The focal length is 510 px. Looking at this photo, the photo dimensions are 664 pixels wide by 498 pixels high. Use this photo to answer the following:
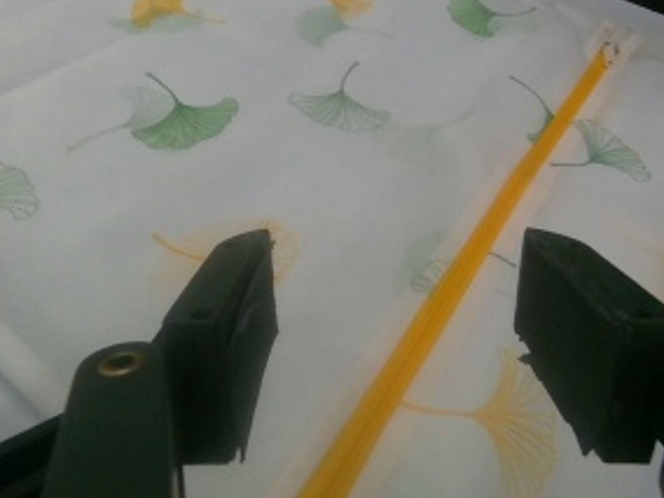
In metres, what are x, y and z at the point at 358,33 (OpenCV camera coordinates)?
(0.017, -0.137, 0.318)

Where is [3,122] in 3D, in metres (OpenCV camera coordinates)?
(-0.154, -0.059, 0.240)

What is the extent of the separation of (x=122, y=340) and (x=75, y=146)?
105 millimetres

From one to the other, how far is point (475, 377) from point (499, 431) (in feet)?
0.07

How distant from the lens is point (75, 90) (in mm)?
259

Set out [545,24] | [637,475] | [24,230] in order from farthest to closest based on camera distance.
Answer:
[545,24] > [24,230] > [637,475]

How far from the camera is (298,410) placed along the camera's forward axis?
6.85 inches

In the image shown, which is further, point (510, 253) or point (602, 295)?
point (510, 253)

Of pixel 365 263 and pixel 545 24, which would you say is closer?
pixel 365 263

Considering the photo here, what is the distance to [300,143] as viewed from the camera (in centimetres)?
25.3

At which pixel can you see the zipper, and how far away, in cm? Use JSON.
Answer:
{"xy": [506, 204], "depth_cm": 24.2}

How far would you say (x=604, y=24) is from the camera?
36.1 cm

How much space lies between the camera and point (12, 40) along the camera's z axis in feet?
0.91

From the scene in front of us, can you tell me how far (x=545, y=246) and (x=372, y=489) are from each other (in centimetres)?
10.5

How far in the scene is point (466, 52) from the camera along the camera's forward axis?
0.32m

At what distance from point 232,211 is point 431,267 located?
0.09m

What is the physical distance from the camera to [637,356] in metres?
0.07

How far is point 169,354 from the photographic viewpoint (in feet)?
0.24
